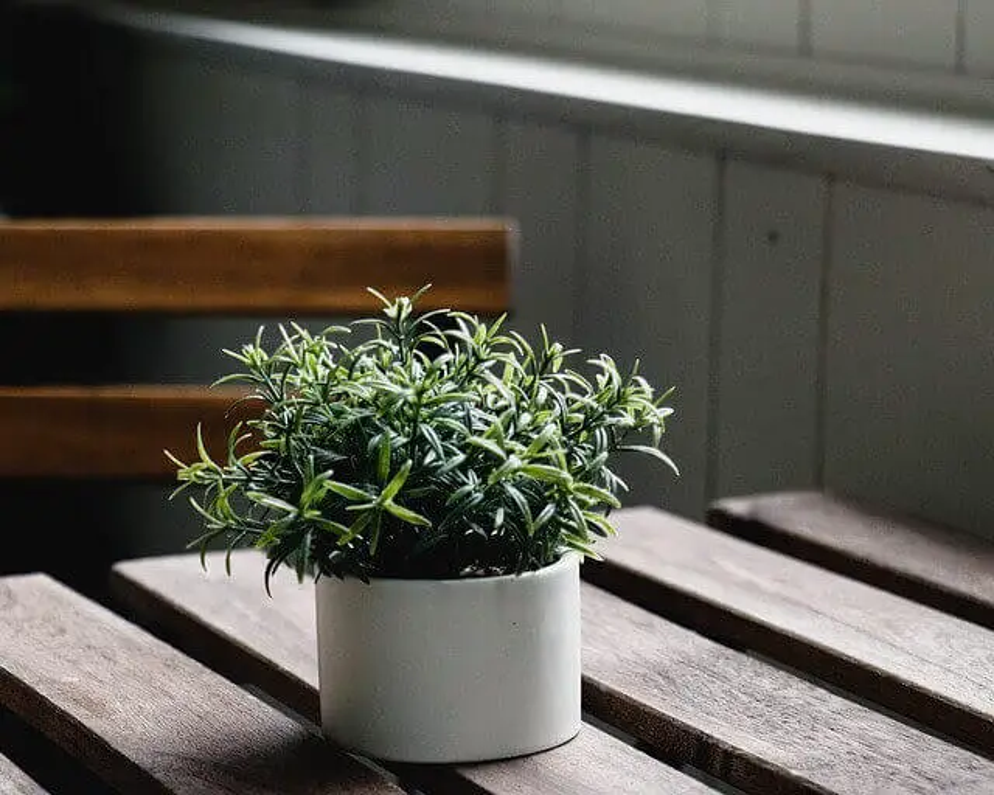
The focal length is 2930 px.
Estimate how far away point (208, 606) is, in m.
1.37
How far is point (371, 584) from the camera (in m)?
1.14
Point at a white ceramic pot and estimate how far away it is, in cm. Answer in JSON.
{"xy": [451, 663], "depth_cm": 114.2}
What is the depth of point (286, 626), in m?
1.34
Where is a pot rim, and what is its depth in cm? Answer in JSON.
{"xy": [468, 581], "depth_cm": 113.5}
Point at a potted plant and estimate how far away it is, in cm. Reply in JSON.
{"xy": [432, 517], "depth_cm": 113.7}
